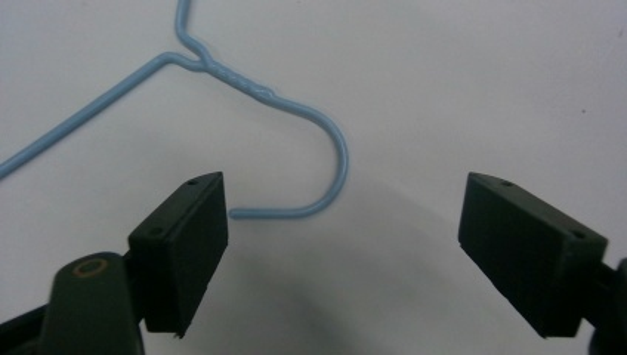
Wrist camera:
### In this picture, how far from the camera is the point at column 139, row 259?
Approximately 0.065 m.

### How much further from the camera does the point at column 290, row 49 appear to be than the point at column 166, row 272?
Approximately 0.084 m.

### Camera-to-point at column 105, row 230 range?
Approximately 0.147 m.

### Give the depth of the point at column 200, row 76 relative to the camera.
Approximately 0.150 m.

### Estimate the camera's range to the point at column 436, row 197.
Approximately 0.143 m.

### What is the direct line distance between the point at column 200, row 76 and the point at column 166, row 272?
Approximately 0.110 m.

